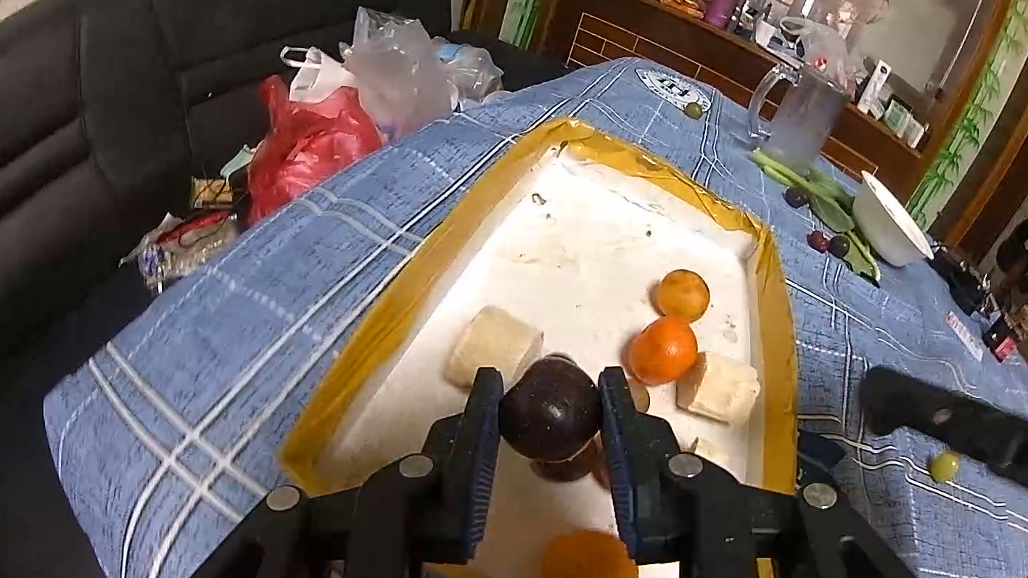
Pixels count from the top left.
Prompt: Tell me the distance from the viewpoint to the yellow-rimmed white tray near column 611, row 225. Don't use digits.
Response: Thirty-one centimetres.

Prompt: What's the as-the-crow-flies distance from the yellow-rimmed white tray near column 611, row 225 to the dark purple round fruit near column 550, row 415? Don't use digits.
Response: Twenty-two centimetres.

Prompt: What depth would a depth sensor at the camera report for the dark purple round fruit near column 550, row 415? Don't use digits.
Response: Eleven centimetres.

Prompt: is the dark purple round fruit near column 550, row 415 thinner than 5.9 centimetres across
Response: Yes.

